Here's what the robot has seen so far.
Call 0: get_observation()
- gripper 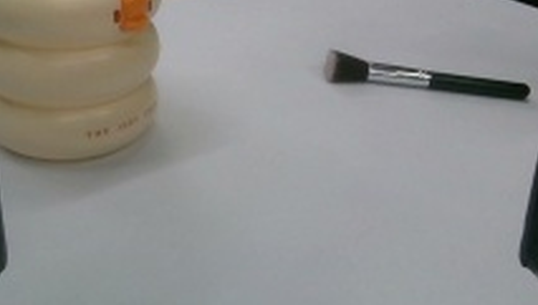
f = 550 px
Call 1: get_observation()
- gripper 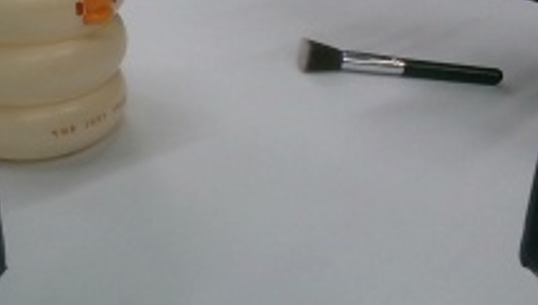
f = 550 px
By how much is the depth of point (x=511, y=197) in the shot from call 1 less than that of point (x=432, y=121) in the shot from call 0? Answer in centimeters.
7.3 centimetres
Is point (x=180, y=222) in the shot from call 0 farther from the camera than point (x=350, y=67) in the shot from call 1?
No
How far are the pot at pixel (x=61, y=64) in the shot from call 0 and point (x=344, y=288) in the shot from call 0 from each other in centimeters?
16.4 centimetres
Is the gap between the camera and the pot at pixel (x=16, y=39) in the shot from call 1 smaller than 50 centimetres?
Yes
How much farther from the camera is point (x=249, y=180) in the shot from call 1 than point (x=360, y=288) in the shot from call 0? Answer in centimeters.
4.3 centimetres
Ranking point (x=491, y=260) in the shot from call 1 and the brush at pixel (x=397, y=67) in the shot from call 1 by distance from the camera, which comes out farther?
The brush at pixel (x=397, y=67) in the shot from call 1
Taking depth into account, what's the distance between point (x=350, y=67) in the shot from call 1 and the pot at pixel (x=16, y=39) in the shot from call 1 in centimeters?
24.4 centimetres
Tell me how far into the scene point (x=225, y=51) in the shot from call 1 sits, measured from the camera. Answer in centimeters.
41.2 centimetres
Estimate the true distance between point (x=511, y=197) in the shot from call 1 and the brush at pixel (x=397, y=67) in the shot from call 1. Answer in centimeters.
13.8 centimetres
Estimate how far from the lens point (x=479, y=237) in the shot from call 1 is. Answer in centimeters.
27.3 centimetres
